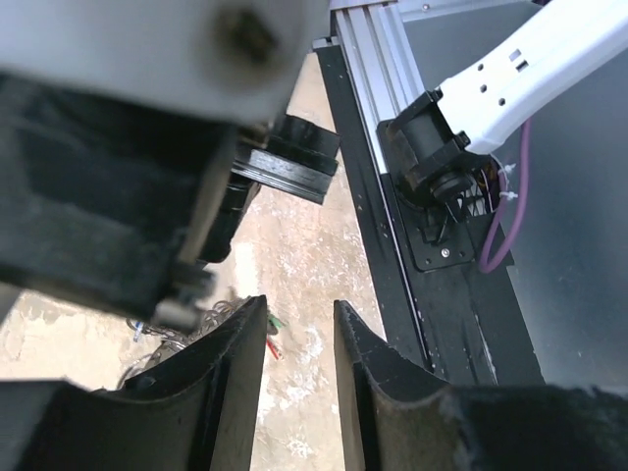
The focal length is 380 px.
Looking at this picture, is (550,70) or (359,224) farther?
(359,224)

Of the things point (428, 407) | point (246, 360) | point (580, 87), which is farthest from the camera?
point (580, 87)

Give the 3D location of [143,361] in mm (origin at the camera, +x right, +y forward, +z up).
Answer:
(-196, 421, -136)

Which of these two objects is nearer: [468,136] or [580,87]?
[468,136]

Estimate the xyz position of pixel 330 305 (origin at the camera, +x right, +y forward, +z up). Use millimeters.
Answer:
(11, 437, -76)

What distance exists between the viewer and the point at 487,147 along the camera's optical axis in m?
0.32

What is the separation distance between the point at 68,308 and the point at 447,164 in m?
0.44

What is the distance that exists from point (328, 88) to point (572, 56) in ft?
1.05

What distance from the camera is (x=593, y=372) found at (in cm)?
40.4

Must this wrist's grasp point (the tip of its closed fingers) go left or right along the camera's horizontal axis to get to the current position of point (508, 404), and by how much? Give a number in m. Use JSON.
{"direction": "right", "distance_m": 0.025}

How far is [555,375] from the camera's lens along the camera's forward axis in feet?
1.32

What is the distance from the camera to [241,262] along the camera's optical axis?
0.45 m

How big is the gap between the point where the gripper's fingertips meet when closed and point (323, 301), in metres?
0.29

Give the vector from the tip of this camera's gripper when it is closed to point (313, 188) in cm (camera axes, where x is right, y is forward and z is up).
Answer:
(0.7, -6.2, 3.6)

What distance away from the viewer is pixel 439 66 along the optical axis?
52.2cm

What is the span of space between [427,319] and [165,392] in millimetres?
400

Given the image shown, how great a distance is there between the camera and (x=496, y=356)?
16.15 inches

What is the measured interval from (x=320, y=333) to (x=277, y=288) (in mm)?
70

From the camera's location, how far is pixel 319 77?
52.7cm

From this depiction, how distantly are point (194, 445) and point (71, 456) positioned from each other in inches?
1.11

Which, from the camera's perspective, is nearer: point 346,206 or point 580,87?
point 346,206

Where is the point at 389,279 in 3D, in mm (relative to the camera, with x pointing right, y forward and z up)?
(80, 445, -47)

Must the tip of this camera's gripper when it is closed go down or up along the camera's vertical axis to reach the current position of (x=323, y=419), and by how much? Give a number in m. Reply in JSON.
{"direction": "down", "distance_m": 0.167}

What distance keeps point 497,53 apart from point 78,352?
0.51m

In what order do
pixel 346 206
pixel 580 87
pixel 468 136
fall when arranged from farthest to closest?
pixel 580 87 > pixel 346 206 > pixel 468 136

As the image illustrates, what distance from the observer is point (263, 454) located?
15.48 inches

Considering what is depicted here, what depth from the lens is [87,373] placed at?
1.374ft
